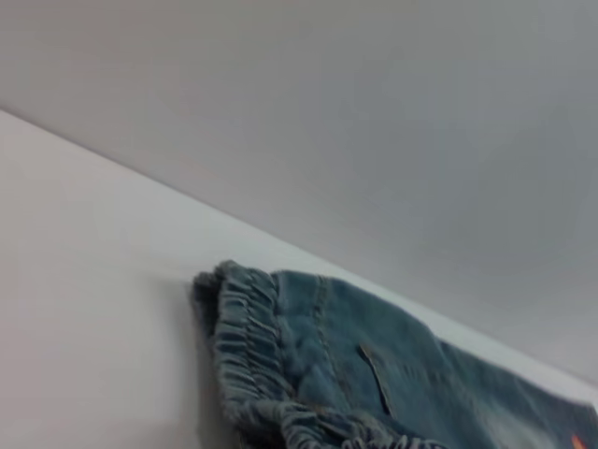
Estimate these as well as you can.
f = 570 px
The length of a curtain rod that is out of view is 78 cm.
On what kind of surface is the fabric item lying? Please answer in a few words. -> A plain white surface
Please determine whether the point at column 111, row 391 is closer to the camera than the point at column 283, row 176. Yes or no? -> yes
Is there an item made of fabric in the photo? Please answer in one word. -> Yes
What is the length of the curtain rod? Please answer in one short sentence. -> The curtain rod is 78 cm long.
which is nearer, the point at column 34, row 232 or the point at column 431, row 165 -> the point at column 34, row 232
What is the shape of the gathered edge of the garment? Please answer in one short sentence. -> The gathered edge is curved and ruffled.
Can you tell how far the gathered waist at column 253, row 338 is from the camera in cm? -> 26.9 cm
